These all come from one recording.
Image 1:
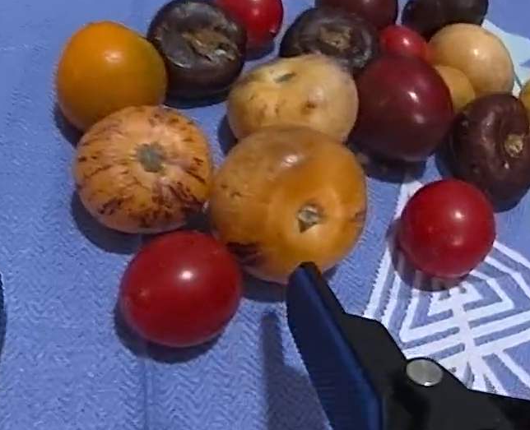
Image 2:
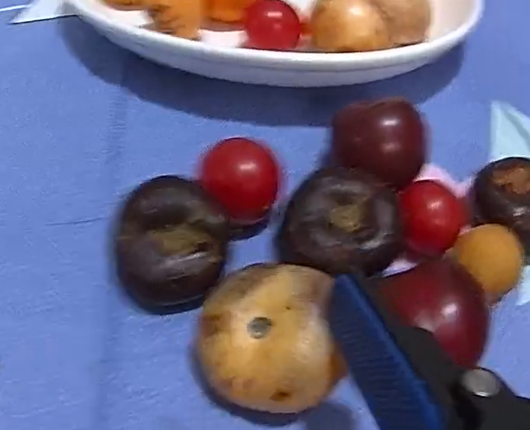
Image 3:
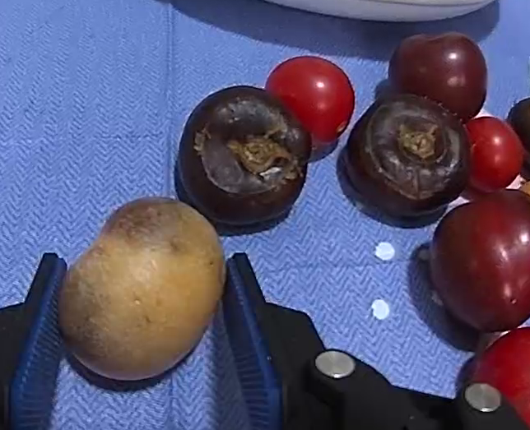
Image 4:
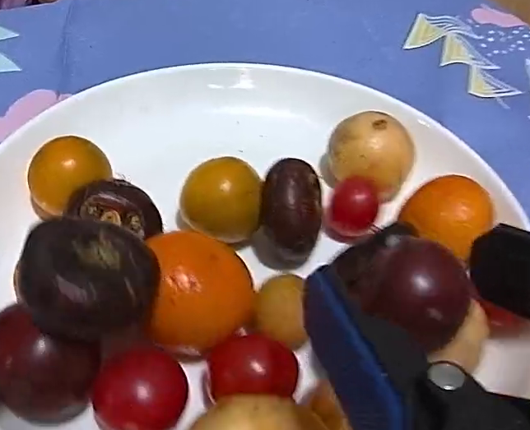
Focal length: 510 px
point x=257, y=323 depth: 18.1 centimeters
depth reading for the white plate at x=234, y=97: 28.5 centimeters
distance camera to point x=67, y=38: 34.6 centimeters
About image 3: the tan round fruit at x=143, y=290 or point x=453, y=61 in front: The tan round fruit at x=143, y=290
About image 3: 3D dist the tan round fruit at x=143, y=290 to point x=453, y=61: 13.6 centimeters
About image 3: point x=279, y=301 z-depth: 14.4 centimeters
